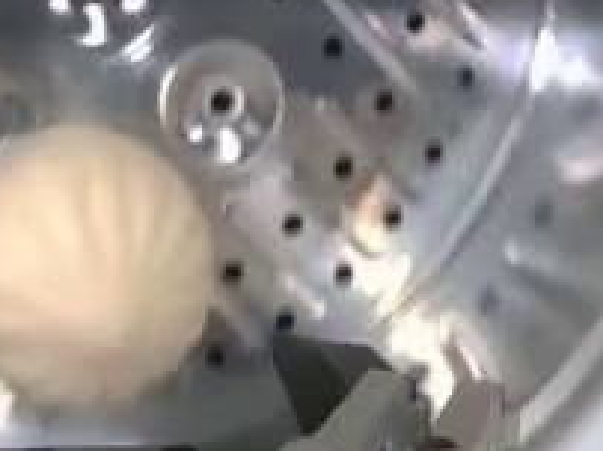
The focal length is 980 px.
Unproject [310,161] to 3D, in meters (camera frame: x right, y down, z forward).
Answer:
(0.002, -0.019, 0.298)

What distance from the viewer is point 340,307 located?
311 millimetres

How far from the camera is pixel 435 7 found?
303mm

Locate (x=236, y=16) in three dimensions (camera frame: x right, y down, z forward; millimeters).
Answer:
(-19, -60, 279)

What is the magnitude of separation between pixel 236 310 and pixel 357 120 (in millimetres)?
67

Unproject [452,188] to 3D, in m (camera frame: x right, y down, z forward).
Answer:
(0.044, -0.012, 0.314)

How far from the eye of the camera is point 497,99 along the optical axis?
0.314m

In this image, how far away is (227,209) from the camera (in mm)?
290

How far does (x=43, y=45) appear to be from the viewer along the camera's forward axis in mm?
258

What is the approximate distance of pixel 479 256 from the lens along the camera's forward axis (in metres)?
0.310

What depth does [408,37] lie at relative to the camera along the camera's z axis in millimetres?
302

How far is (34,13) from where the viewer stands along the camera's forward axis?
0.838 ft

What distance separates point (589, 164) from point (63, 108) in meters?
0.148

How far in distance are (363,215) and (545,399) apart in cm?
7.0

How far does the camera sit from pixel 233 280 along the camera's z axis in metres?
0.299

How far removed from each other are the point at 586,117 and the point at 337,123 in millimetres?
69
